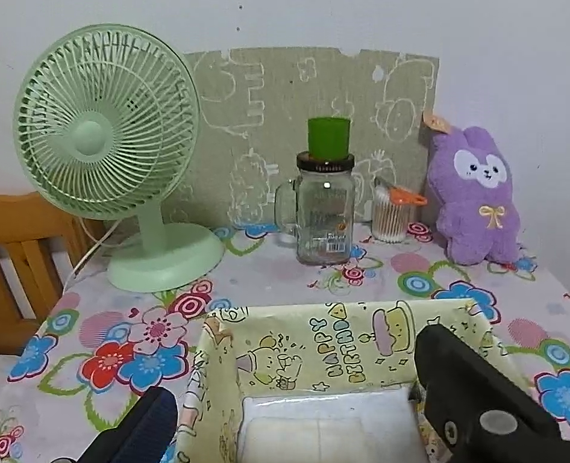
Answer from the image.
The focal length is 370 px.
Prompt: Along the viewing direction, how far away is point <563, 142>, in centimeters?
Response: It's roughly 54.0 cm from the lens.

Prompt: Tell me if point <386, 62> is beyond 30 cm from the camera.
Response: Yep.

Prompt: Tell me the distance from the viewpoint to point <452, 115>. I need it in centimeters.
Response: 53.6 cm.

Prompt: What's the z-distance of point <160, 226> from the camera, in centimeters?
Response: Close to 48.9 cm.

